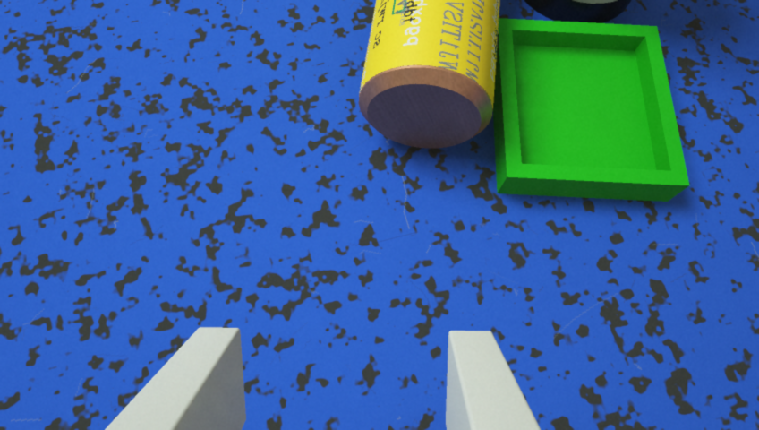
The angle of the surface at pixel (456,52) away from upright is 73°.
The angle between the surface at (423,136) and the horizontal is 90°.
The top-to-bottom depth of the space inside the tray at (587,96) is 10 mm.
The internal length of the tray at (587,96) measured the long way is 68 mm.
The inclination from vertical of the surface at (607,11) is 0°.
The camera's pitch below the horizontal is 68°.
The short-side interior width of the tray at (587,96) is 61 mm.
